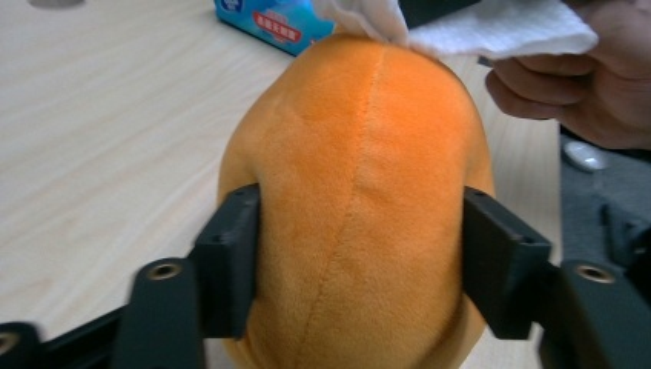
Query: what depth is the wipe at (461, 26) at
I need it in millimeters. Roughly is fine. Return JSON.
Result: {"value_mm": 108}
Query: From the camera's point of view, is the toy at (361, 208) more than 200 mm away? Return JSON.
Result: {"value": false}
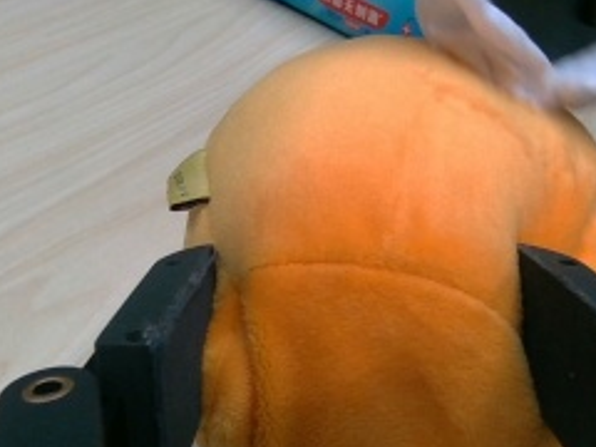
Query: what depth is the point at (140, 199) at
I need it in millimeters. Roughly is fine. Return JSON.
Result: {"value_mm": 237}
Query: From the camera's point of view, is the orange plush at (410, 311) more than 40 mm away? Return JSON.
Result: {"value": true}
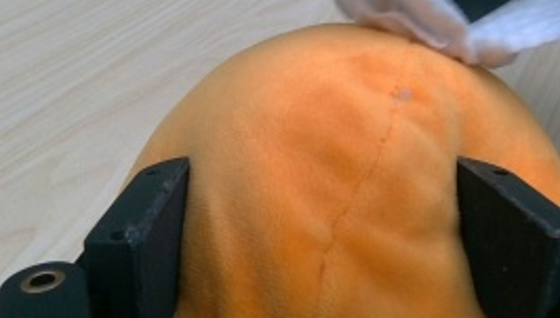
Query: what depth is the point at (367, 51) at
I need it in millimeters. Roughly is fine. Return JSON.
Result: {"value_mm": 93}
Query: From the camera's point of view, is the point at (133, 310) more than 30 mm away? Return JSON.
Result: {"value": true}
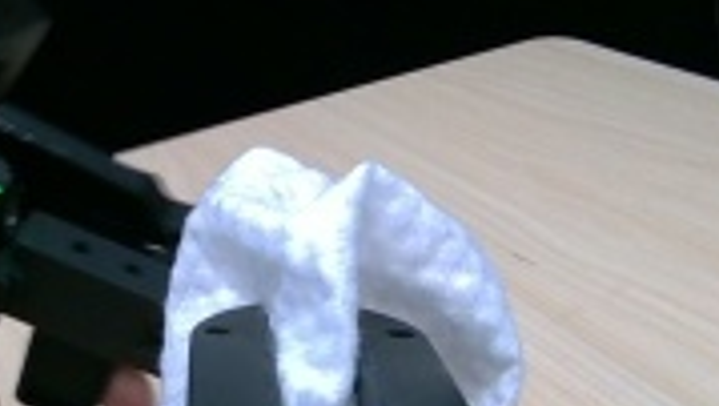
Query: what depth is the point at (162, 291) at
I need it in millimeters. Roughly is fine. Return JSON.
Result: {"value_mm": 158}
Query: From the camera's point of view, is the point at (684, 66) more than 900 mm away? Return JSON.
Result: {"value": true}
